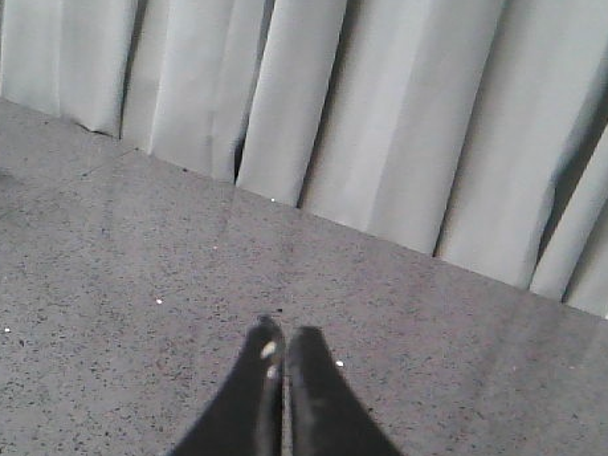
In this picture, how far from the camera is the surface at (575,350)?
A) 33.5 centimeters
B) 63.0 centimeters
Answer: B
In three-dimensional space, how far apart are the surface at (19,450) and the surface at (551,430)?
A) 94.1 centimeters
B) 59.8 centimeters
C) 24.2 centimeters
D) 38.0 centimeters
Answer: D
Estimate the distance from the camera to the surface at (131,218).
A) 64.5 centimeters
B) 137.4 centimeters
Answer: A
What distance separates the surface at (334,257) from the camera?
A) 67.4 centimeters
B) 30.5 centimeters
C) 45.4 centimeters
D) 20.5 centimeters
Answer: A
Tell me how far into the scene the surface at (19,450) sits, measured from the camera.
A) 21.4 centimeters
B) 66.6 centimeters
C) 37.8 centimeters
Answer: C
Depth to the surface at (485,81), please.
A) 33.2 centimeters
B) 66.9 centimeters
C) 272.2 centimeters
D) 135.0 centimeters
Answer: B
